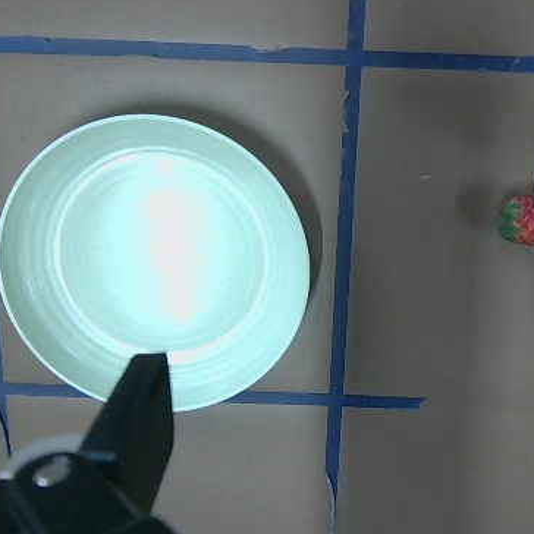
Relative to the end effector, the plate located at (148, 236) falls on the left.
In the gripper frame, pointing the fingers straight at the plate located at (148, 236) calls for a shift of 0.13 m to the left and 0.04 m down.
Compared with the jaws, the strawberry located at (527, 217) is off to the right.
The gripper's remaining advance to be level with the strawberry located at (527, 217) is 0.26 m.
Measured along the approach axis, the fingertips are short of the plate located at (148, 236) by 0.28 m.
